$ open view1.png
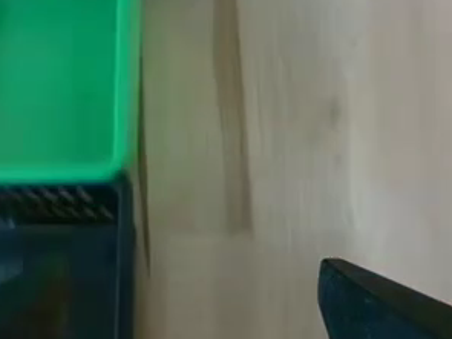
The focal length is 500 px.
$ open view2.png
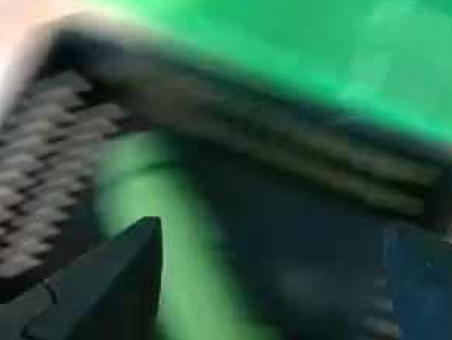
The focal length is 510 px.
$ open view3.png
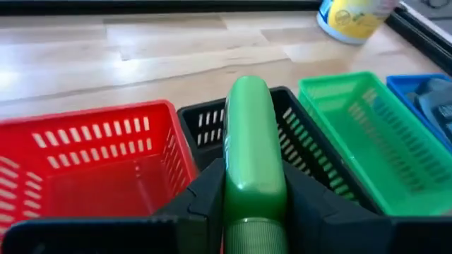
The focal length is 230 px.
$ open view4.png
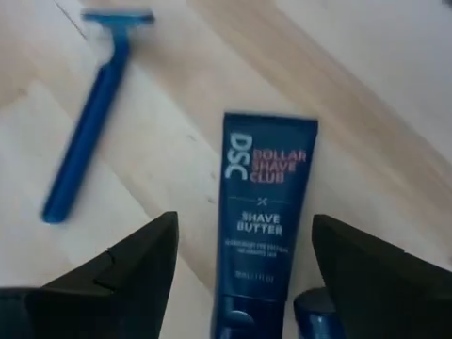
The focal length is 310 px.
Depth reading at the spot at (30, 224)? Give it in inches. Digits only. 6.4
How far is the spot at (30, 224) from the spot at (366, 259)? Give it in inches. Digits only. 6.6
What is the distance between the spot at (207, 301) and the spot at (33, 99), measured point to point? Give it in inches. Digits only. 5.9
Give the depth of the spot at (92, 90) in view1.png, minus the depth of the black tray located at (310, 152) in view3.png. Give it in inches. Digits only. 1.3
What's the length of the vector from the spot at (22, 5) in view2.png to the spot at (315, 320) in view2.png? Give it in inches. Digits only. 9.5
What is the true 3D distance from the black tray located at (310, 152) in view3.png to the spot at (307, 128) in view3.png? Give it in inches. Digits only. 0.9
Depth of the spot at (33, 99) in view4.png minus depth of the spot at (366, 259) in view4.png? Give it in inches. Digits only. 3.9
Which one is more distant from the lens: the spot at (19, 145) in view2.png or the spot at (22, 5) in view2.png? spot at (22, 5) in view2.png
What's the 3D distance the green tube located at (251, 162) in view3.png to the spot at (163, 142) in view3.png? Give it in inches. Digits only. 5.7
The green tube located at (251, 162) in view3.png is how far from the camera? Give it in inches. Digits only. 3.3
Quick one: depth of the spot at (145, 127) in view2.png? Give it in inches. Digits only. 9.7
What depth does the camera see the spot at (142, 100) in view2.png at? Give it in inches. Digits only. 9.4
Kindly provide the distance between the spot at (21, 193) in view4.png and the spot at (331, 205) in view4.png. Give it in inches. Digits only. 6.6
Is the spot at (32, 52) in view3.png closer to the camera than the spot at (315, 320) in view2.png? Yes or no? no
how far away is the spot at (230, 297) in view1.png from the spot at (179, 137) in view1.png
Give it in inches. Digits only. 3.3
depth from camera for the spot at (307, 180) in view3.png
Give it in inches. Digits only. 3.2
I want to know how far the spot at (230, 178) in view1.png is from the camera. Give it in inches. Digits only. 9.8
